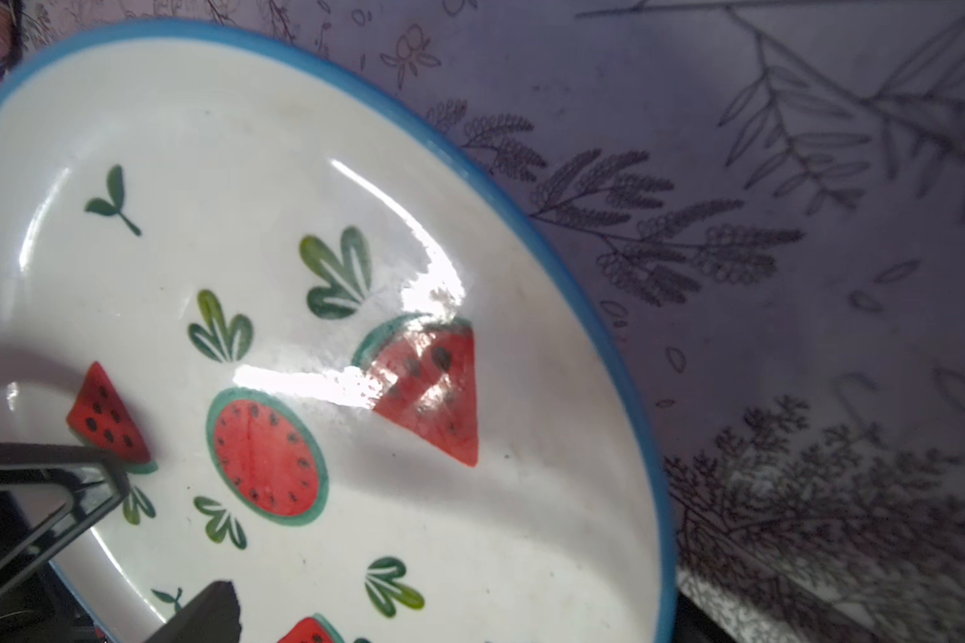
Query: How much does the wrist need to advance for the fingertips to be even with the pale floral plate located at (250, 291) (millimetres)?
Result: approximately 38 mm
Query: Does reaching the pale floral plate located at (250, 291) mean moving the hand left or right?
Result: left
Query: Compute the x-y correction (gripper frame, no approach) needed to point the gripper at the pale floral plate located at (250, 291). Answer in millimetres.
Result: left: 43 mm; up: 55 mm
